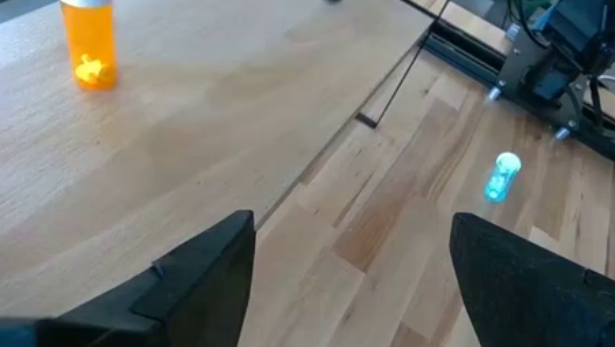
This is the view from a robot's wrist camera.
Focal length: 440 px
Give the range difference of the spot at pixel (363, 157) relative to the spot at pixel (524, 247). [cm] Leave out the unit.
39.3
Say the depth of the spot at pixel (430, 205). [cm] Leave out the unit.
46.0
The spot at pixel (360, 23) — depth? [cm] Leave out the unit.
36.1
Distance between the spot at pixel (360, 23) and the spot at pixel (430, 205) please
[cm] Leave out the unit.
20.4
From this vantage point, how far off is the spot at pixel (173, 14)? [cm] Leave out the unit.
30.7
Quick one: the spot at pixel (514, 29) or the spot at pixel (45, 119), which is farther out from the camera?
spot at pixel (514, 29)
